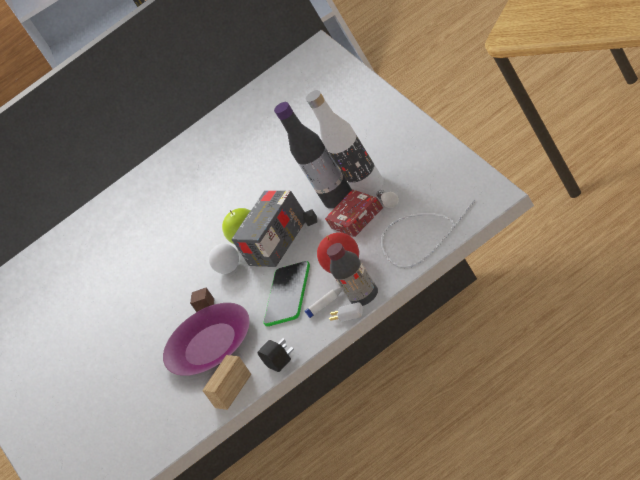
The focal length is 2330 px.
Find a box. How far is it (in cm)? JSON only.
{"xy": [354, 213], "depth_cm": 424.8}
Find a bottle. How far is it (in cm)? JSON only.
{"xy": [345, 147], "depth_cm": 424.7}
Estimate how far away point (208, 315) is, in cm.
425.8
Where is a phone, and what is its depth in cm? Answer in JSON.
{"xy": [286, 293], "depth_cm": 420.2}
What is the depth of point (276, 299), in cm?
420.4
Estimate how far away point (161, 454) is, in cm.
404.7
